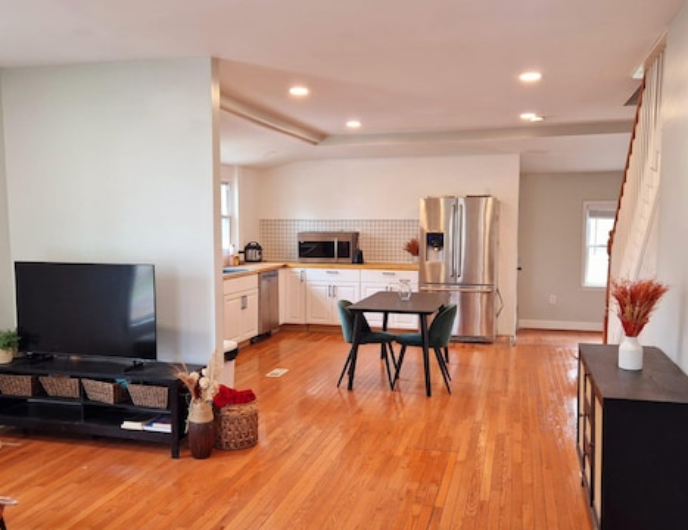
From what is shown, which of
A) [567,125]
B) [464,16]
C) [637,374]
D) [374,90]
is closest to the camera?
[637,374]

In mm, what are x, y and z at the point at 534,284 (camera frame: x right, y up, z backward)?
(2673, -281, -8337)

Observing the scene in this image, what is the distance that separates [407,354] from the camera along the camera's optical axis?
6.48 m

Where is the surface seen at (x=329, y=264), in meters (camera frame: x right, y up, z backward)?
(-0.19, 0.01, -7.89)

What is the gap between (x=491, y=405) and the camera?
15.4 feet

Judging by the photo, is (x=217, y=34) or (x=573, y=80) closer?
(x=217, y=34)

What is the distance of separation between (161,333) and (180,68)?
176cm

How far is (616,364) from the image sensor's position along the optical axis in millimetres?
2682

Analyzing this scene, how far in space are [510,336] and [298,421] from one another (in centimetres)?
393

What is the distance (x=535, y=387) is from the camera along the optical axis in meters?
5.22

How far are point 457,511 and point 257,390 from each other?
2547mm

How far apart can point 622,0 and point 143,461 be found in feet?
11.8

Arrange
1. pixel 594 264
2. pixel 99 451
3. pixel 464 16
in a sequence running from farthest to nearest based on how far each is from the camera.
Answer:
pixel 594 264, pixel 99 451, pixel 464 16

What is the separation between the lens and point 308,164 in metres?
8.15

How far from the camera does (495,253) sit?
7111 mm

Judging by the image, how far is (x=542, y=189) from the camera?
8.20m

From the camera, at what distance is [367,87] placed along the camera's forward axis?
4.64m

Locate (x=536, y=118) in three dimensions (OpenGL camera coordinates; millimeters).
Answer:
(1903, 1442, -5869)

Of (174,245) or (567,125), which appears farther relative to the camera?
(567,125)

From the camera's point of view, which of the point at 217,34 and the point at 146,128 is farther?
the point at 146,128

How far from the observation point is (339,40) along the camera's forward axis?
3478mm

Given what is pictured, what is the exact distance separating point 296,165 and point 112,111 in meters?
4.30

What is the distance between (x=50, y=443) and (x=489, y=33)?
3704 millimetres
